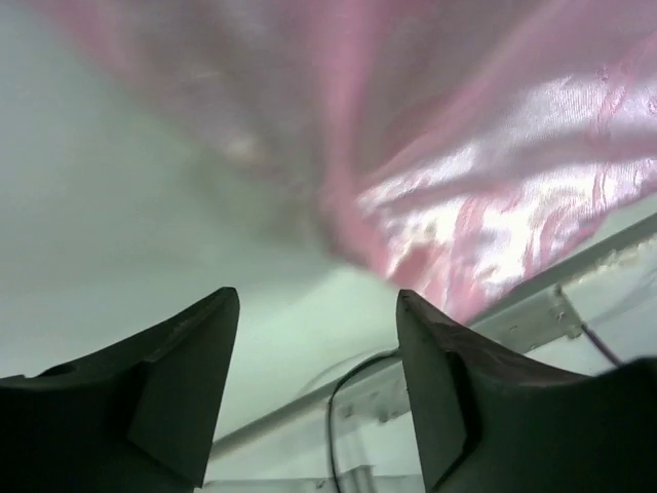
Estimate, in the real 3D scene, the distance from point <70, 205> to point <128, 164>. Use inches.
1.1 in
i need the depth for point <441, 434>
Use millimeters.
92 mm
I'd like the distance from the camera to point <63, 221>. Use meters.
0.137 m
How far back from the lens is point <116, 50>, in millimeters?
100 mm
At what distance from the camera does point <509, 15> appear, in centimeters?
11.6 cm
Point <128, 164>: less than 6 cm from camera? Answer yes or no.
no
